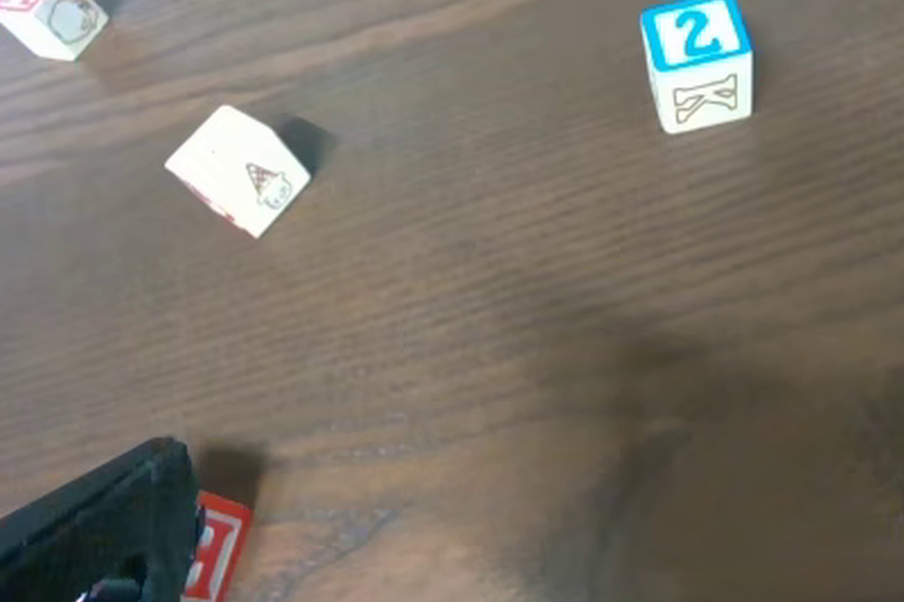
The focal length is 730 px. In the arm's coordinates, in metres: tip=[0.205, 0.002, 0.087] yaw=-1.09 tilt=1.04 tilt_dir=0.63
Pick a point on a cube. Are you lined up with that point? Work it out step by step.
Cube: pixel (695, 37)
Where the gripper would land if lowered straight down: (642, 597)
Error right in the picture ≈ 0.032 m
Error up in the picture ≈ 0.149 m
Picture right, in the arm's axes = (cos(yaw), sin(yaw)) = (cos(-1.09), sin(-1.09)) = (0.462, -0.887)
Picture up, in the arm's axes = (-sin(yaw), cos(yaw)) = (0.887, 0.462)
Move = error right * picture right + error up * picture up = 0.032 * (0.462, -0.887) + 0.149 * (0.887, 0.462) = (0.147, 0.040) m
Target = tip + move = (0.205, 0.002) + (0.147, 0.040) = (0.352, 0.042) m
Length of the move = sqrt(0.147^2 + 0.040^2) = 0.152 m
Lined up (within 0.02 m)? 0.152 >= 0.02, so no
